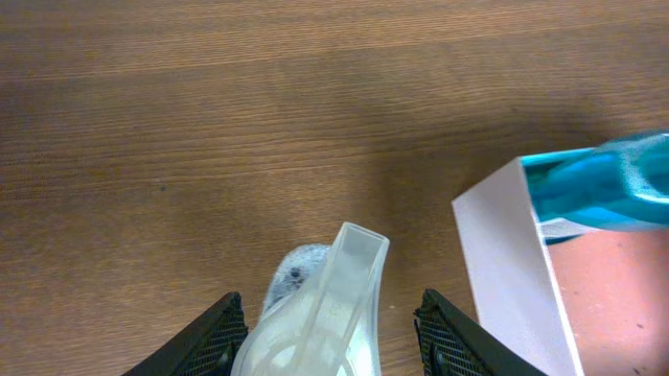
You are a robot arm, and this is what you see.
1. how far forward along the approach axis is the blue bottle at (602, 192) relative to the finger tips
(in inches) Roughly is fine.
2
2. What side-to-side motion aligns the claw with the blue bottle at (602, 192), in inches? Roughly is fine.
4 right
